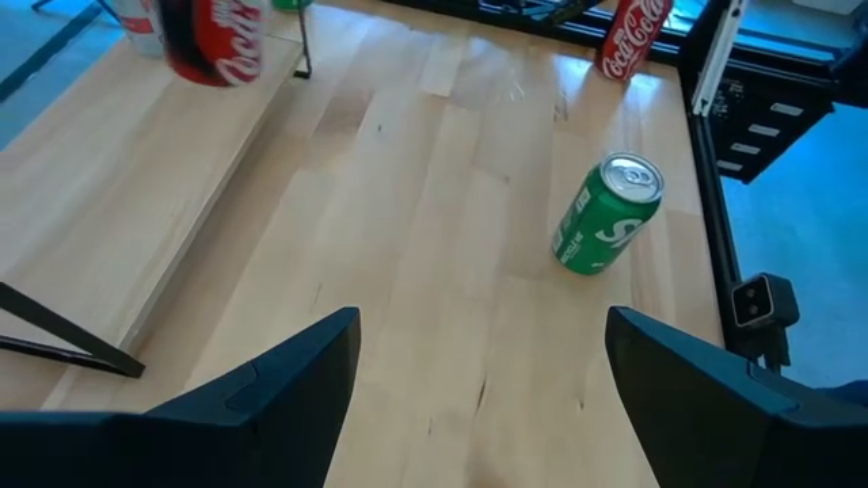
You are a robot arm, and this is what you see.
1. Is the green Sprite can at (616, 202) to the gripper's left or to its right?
Right.
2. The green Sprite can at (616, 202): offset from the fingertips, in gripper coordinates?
Right: 5.3in; down: 1.2in; forward: 9.9in.
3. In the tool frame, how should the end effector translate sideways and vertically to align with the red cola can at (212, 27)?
Left: 6.3in; up: 3.7in.
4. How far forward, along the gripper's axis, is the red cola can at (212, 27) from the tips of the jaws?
8.7in.
